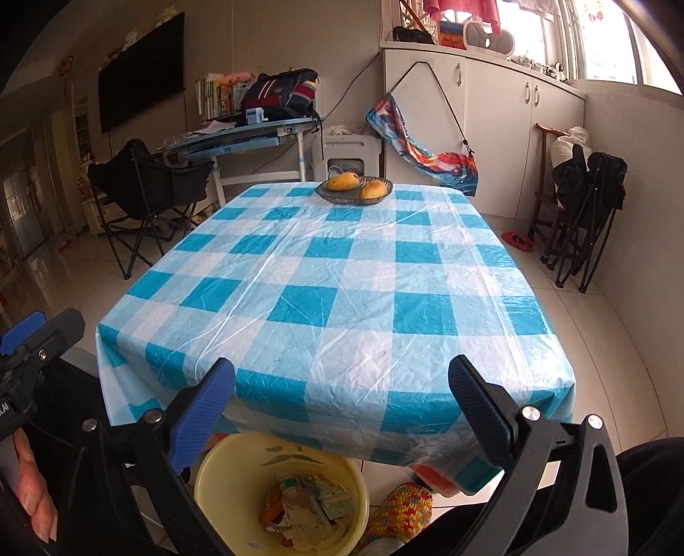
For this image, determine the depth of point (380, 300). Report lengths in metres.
The depth is 0.239 metres.
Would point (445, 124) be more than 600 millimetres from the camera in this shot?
Yes
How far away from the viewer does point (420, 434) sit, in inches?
6.9 inches, roughly.
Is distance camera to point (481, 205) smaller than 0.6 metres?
No
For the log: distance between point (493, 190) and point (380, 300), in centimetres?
They're about 132.8 centimetres apart.
